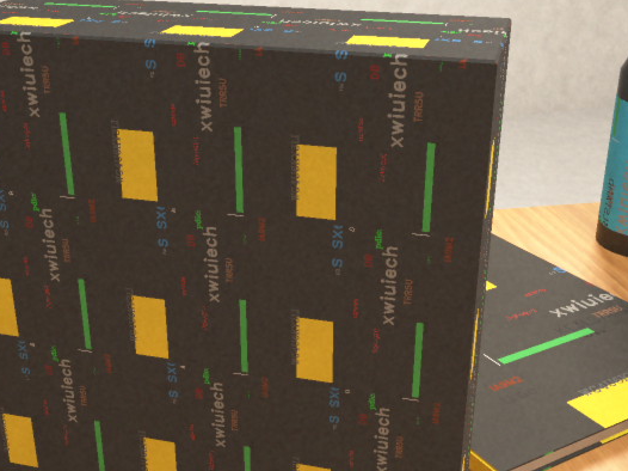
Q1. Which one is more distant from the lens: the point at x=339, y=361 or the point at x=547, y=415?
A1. point at x=547, y=415

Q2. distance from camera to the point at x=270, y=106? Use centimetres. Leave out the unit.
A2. 24.2

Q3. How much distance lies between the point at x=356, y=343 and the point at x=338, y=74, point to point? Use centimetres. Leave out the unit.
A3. 8.0

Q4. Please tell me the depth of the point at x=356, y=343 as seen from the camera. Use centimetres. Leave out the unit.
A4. 26.4

